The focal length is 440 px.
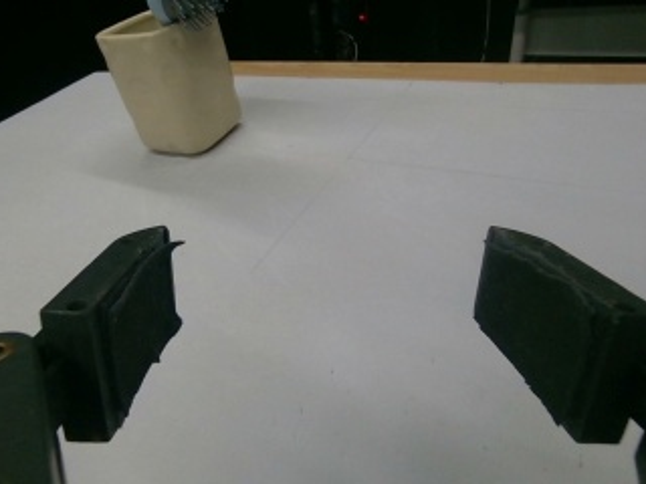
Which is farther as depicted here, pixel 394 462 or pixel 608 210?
pixel 608 210

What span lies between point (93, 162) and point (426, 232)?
0.33m

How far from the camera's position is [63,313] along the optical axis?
0.06 m

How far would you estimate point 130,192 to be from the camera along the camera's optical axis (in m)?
0.36

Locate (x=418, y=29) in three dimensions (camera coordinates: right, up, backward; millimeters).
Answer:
(354, 794, -1659)

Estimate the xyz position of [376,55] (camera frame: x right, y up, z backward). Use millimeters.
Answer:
(222, 788, -1868)

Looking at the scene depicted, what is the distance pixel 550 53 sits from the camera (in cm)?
148.6

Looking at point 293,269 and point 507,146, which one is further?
point 507,146

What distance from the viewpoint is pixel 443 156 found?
1.065ft

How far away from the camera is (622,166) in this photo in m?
0.29

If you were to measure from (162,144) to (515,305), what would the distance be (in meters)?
0.36

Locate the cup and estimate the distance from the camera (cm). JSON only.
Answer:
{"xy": [170, 83], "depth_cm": 33.8}

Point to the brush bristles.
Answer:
(184, 11)

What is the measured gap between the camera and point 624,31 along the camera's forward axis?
1352 mm

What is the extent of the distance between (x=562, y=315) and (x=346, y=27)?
2.03 metres

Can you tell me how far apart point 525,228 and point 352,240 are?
0.320 ft

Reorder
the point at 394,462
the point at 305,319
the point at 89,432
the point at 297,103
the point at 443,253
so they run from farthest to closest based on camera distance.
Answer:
the point at 297,103
the point at 443,253
the point at 305,319
the point at 394,462
the point at 89,432

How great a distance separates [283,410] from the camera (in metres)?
0.19

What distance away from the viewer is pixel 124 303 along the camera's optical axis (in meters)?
0.07
